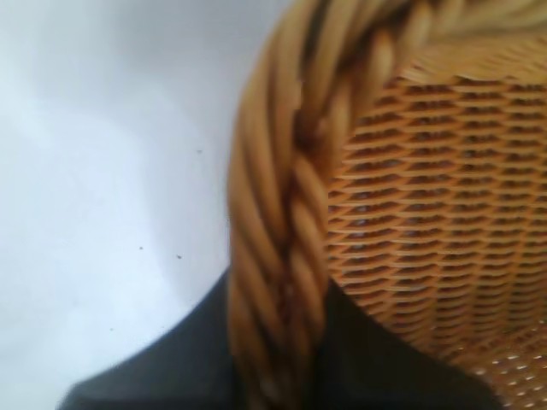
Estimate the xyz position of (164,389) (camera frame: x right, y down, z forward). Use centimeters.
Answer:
(-1.5, 2.5, 5.7)

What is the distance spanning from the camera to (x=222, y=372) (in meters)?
0.06

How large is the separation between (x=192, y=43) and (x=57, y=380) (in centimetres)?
13.3

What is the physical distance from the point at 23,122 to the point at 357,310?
0.366 feet

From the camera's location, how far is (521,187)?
17.2 cm

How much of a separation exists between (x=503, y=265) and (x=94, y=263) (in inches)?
6.29

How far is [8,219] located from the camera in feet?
0.46

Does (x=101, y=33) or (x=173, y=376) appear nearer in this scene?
(x=173, y=376)

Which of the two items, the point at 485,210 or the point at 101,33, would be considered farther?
the point at 485,210

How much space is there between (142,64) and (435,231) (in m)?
0.12

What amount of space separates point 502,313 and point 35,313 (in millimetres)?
187

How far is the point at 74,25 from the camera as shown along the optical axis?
5.08 inches

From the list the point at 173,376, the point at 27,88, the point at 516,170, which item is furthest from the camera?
the point at 516,170

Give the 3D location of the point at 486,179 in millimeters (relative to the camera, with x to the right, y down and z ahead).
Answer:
(78, -5, 167)

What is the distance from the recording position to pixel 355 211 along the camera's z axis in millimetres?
155

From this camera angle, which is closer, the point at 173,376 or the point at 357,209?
the point at 173,376

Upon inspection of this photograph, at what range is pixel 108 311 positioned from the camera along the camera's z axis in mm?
163

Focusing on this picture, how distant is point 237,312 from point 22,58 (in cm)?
9.9

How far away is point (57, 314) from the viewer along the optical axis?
157 mm

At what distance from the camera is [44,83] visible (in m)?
0.13

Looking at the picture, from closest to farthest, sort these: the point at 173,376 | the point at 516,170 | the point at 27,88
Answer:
the point at 173,376, the point at 27,88, the point at 516,170

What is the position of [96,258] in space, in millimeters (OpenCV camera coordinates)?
(-64, 23, 154)

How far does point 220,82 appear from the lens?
0.15 metres
